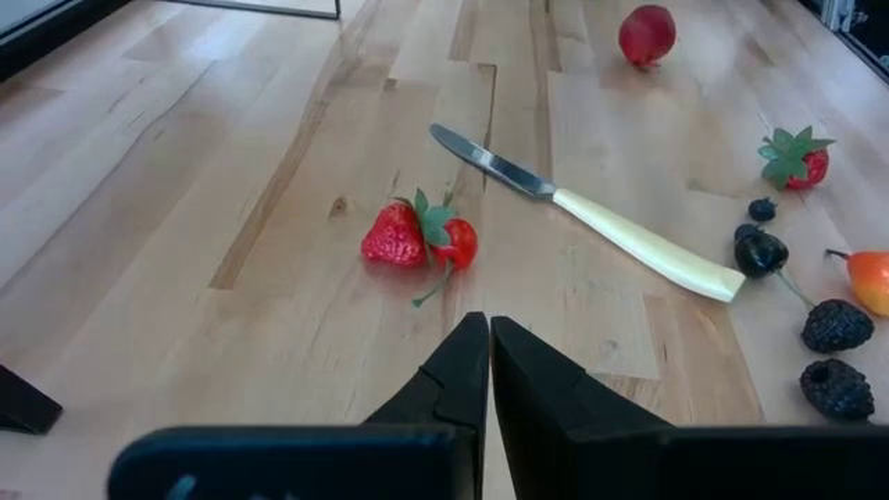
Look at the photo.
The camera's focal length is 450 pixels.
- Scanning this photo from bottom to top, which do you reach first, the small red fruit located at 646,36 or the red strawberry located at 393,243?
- the red strawberry
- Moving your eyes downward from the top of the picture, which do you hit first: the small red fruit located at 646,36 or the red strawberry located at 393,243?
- the small red fruit
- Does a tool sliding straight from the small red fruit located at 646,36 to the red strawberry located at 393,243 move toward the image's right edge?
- no
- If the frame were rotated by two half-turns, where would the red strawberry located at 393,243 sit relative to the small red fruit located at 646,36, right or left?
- left
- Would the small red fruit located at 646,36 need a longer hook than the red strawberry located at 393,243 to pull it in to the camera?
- yes
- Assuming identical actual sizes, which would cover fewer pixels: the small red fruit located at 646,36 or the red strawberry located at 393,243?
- the small red fruit
